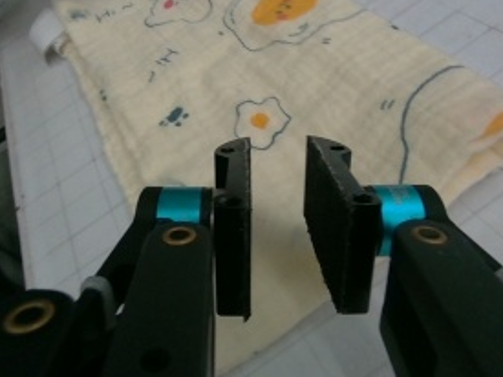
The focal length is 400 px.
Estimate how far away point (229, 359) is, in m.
0.13
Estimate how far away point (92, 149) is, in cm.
22.2
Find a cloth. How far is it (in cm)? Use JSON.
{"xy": [220, 52], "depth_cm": 23.0}
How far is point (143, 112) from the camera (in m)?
0.22
